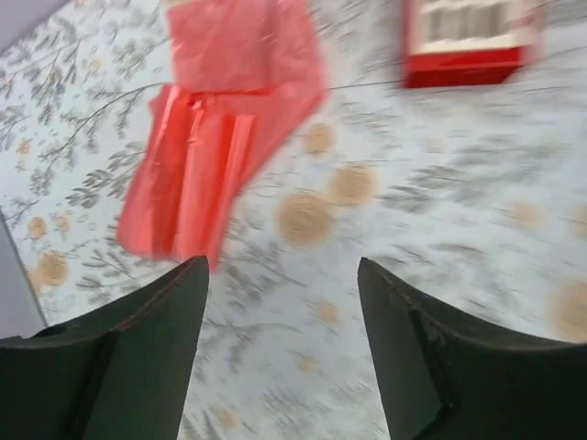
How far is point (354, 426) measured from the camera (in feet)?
0.816

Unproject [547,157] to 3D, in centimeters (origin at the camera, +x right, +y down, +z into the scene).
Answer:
(15.6, -4.0, 21.3)

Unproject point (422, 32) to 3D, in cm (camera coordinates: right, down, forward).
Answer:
(7.5, -10.5, 19.6)

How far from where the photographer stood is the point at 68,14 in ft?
0.956

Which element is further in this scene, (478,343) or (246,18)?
(246,18)

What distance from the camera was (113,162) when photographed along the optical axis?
0.941ft

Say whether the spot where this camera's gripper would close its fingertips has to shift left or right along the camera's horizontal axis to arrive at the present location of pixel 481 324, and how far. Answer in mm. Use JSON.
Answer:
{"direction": "right", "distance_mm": 46}

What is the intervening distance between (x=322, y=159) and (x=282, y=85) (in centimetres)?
5.7

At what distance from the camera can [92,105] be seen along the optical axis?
0.289m

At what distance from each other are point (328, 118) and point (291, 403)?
20.4cm

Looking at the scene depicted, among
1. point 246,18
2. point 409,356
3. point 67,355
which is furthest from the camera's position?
point 246,18

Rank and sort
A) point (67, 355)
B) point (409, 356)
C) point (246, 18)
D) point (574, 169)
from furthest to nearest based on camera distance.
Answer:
point (246, 18) → point (574, 169) → point (409, 356) → point (67, 355)

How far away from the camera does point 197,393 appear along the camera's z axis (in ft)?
0.912

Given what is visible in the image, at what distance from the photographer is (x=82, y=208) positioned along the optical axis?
0.973 feet

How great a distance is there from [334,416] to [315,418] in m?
0.014

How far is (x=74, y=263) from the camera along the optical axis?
0.987ft

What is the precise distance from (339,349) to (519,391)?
0.206 m

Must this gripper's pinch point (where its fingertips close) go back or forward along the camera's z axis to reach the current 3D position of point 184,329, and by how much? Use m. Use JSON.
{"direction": "back", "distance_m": 0.030}

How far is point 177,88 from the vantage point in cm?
24.8

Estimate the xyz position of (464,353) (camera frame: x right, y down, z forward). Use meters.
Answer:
(0.032, 0.023, 0.063)

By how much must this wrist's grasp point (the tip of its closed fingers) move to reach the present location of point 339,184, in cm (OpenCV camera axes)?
(3.8, -4.4, 9.4)

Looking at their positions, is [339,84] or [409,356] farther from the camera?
[339,84]

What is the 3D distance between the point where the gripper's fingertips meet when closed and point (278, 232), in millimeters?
107

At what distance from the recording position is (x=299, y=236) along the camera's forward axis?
25.2 cm

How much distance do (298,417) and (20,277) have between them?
269mm

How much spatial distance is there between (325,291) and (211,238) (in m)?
0.091

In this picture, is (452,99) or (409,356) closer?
(409,356)
